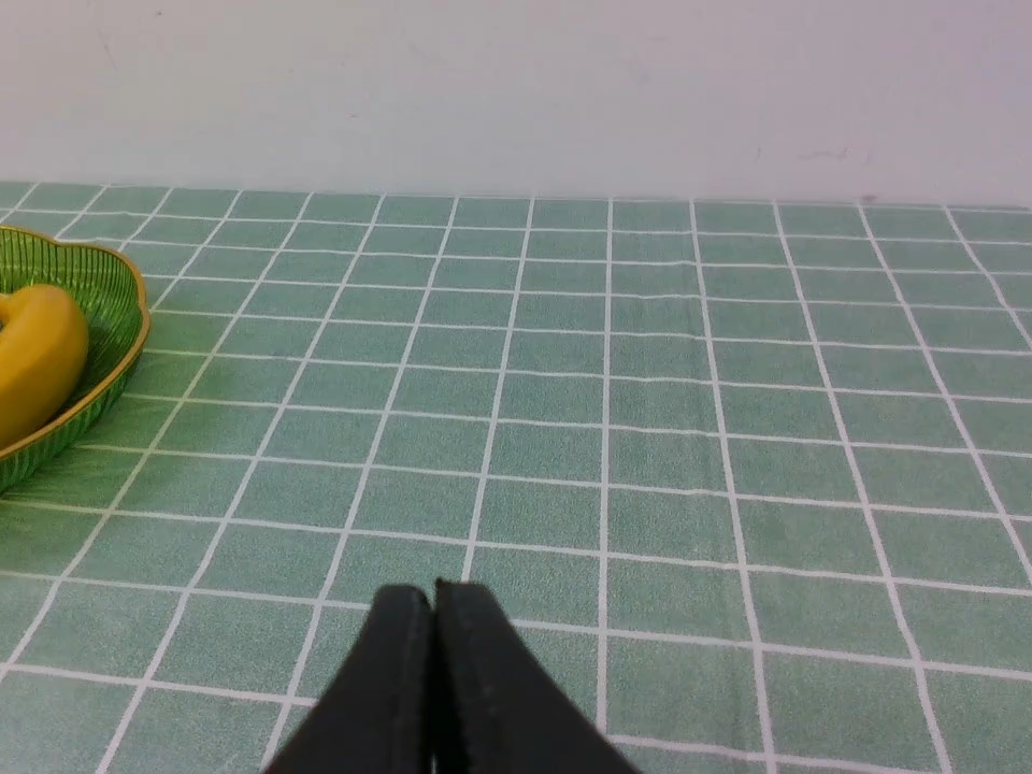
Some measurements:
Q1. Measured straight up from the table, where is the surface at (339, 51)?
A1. 8.8 cm

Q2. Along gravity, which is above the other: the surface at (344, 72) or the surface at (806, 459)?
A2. The surface at (344, 72)

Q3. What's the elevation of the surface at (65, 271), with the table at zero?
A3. 2.6 cm

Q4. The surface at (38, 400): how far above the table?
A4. 2.1 cm

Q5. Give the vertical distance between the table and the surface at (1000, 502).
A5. 0.0 cm

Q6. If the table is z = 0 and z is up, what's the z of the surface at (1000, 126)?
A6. 4.8 cm

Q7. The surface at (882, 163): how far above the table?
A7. 2.5 cm

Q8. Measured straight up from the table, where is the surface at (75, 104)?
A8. 5.2 cm

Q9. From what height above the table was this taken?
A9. 24.7 cm

